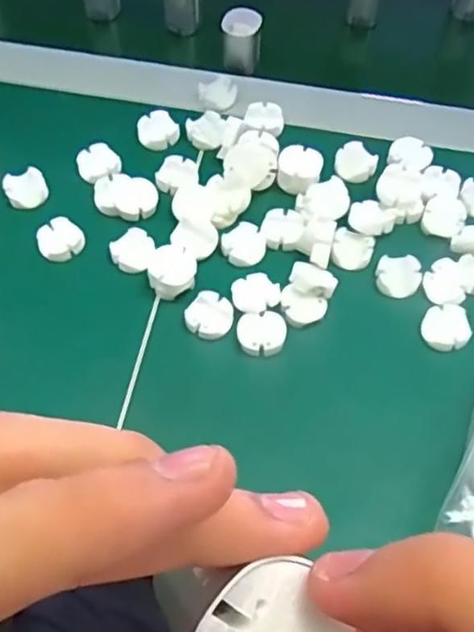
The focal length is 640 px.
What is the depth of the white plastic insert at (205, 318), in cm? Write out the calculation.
Endpoints: (208, 290), (208, 340)
True size ≈ 3.0 cm
Size in the image = 340 - 290 = 50 px
Depth = focal length * true size / size in the image = 640 * 3.0 / 50 = 38.4 cm
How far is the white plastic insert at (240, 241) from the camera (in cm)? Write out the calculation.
Endpoints: (243, 221), (243, 268)
True size ≈ 2.9 cm
Size in the image = 268 - 221 = 47 px
Depth = focal length * true size / size in the image = 640 * 2.9 / 47 = 39.5 cm
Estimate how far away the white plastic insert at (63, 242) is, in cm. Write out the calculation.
Endpoints: (36, 239), (85, 239)
True size ≈ 3.1 cm
Size in the image = 85 - 36 = 49 px
Depth = focal length * true size / size in the image = 640 * 3.1 / 49 = 40.5 cm
